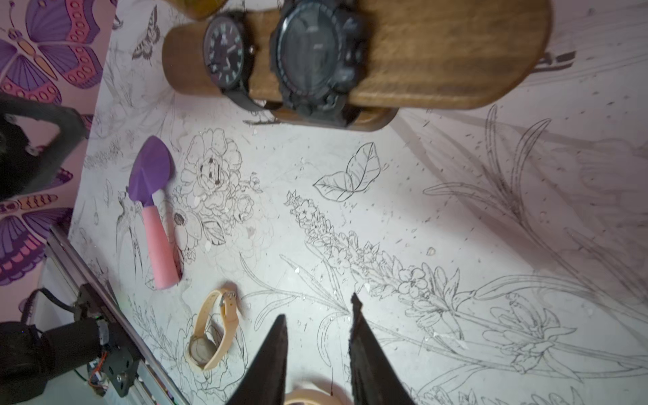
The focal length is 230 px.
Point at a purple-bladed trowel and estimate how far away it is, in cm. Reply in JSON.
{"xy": [152, 172], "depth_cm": 31.1}
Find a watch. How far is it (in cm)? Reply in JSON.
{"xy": [320, 35], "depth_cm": 11.0}
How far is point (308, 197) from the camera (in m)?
0.222
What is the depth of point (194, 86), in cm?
18.4
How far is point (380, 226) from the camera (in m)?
0.191
